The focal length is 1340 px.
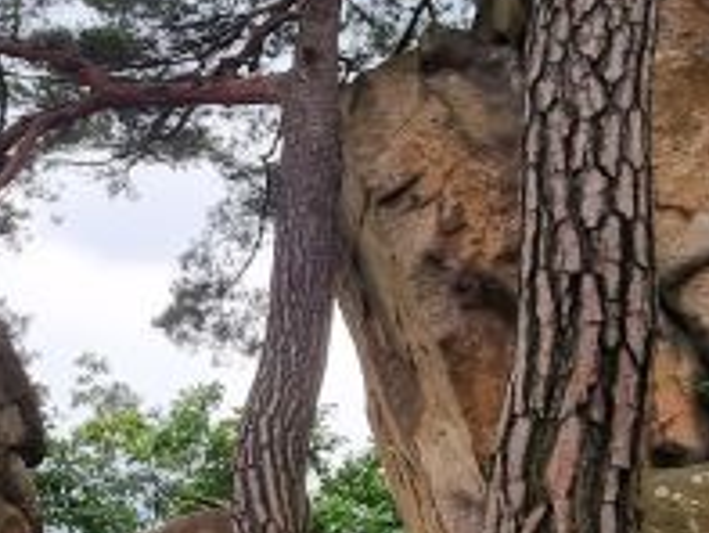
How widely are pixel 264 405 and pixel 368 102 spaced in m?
2.28

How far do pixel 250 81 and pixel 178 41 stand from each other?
3.80 ft

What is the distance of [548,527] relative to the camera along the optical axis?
389 centimetres

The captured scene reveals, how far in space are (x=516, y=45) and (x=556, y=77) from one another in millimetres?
4126

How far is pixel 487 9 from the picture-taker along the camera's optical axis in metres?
8.65

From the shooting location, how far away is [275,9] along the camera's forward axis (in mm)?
9609

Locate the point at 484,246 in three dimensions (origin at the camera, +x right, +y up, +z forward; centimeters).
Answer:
(72, 12, 788)

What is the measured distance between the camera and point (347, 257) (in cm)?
903

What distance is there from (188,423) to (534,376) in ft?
36.2

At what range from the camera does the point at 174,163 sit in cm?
1130

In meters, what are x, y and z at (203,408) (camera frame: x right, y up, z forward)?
(-1.74, -1.59, 14.98)

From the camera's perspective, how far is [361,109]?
343 inches

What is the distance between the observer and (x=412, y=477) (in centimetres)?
878

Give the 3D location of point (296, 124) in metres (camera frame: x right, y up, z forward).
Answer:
(-0.37, 0.86, 8.04)

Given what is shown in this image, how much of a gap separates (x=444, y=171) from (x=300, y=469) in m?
2.03

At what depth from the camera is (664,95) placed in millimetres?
7356

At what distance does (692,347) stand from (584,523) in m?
3.44

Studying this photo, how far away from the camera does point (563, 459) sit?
3920 mm
